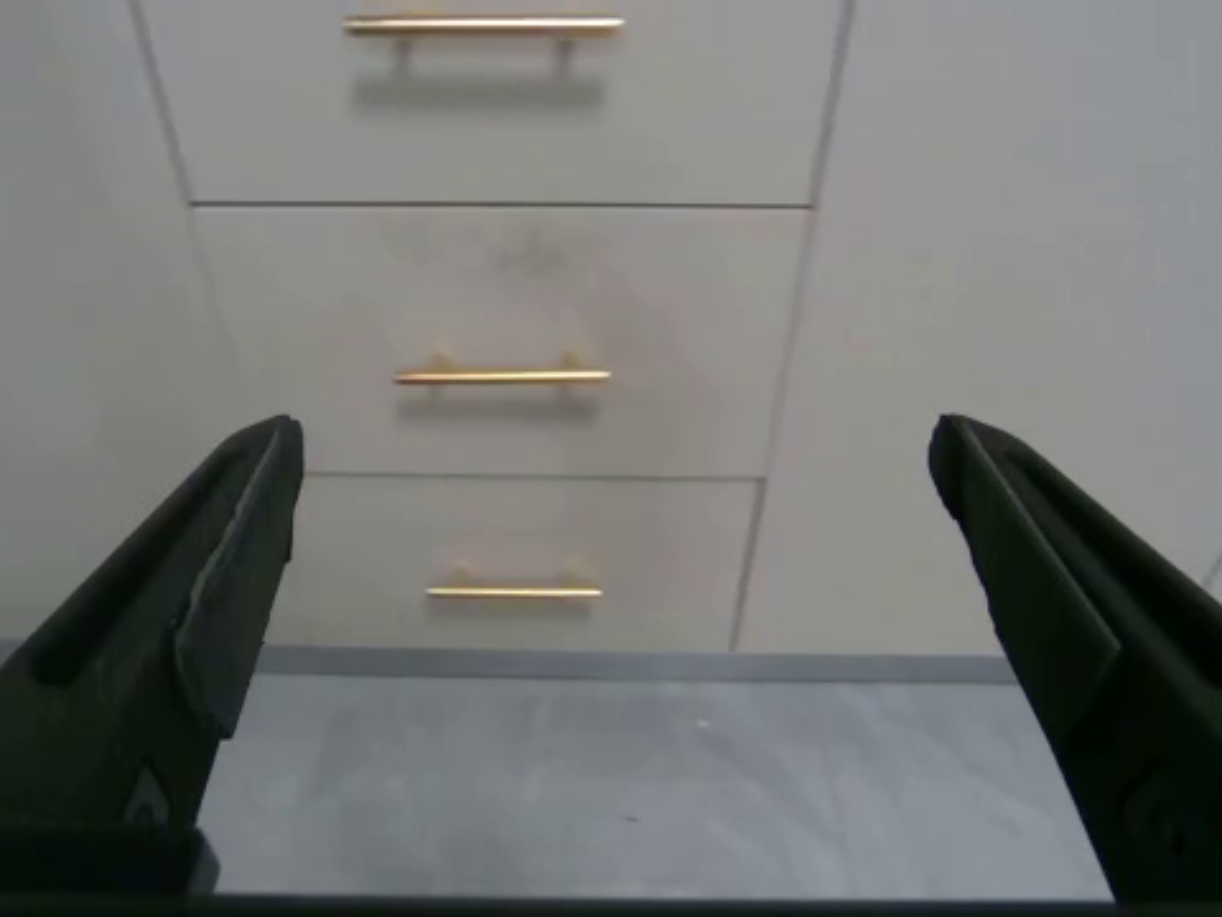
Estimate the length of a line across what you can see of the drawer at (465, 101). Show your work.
Real size ≈ 37.1 cm
Opposite edges: (169, 101), (823, 101)
Size in pixels = 823 − 169 = 654 px
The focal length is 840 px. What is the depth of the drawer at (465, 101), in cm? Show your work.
Distance from the camera = focal length × real size ÷ size in pixels = 840 × 37.1 ÷ 654 = 47.7 cm
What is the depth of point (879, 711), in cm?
81.1
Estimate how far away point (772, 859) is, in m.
0.71
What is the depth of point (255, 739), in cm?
80.9
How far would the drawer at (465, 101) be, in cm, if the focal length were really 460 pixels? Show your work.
Distance from the camera = focal length × real size ÷ size in pixels = 460 × 37.1 ÷ 654 = 26.1 cm
